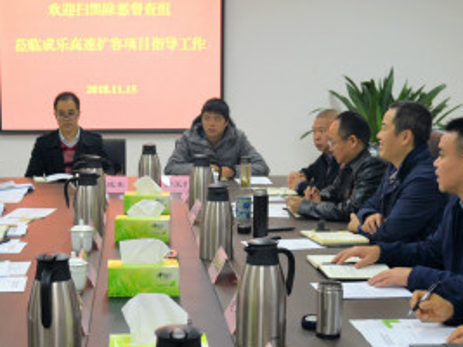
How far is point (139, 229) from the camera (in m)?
3.702
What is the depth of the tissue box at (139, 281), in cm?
286.1
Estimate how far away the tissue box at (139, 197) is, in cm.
443.9
